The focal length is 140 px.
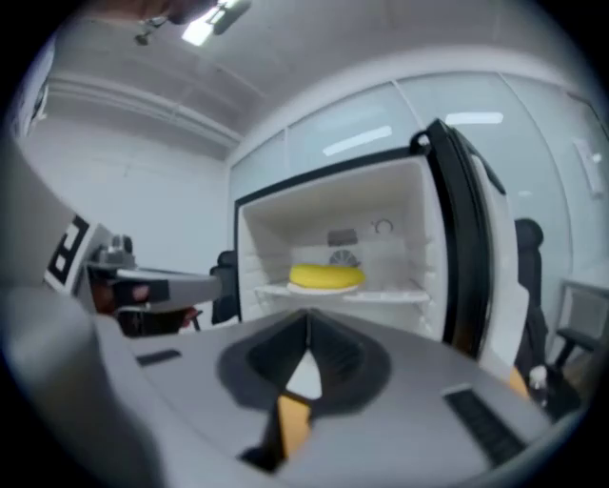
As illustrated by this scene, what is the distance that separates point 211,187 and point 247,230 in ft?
6.565

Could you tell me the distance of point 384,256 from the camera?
0.338 m

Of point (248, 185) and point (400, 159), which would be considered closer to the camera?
point (400, 159)

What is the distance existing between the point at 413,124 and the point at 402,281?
39.47 inches

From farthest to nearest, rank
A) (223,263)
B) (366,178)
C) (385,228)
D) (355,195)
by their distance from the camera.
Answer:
(223,263), (385,228), (355,195), (366,178)

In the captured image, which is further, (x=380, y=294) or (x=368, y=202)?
(x=368, y=202)

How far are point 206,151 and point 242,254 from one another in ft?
7.661

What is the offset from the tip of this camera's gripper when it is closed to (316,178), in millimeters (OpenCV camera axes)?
(23, -154, 116)

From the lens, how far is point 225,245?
1881 mm

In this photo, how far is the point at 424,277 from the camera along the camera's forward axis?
179 millimetres

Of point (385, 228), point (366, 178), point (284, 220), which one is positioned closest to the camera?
point (366, 178)

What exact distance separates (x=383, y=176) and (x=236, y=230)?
0.312 m

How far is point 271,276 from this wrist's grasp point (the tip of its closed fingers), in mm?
286

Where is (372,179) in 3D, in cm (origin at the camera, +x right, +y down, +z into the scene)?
(10.3, -9.5, 20.3)

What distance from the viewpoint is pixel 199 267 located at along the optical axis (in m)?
1.546

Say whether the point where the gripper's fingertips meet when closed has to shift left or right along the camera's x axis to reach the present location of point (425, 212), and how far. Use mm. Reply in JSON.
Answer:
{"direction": "right", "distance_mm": 168}

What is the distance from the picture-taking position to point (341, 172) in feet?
0.664

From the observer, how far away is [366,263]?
0.359 metres

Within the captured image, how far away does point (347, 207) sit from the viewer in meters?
0.326

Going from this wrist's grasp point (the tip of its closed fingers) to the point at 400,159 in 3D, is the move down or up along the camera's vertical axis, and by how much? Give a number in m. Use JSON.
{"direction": "up", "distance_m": 0.164}

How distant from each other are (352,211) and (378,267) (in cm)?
15.9

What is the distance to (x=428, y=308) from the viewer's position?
156 millimetres

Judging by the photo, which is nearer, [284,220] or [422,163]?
[422,163]

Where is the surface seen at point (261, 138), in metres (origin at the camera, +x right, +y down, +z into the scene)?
(-0.528, -1.192, 1.433)

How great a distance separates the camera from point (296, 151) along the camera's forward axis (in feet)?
3.732

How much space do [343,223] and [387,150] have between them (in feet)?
0.797

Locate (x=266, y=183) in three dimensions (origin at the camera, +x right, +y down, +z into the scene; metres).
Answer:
(-0.384, -0.556, 1.315)
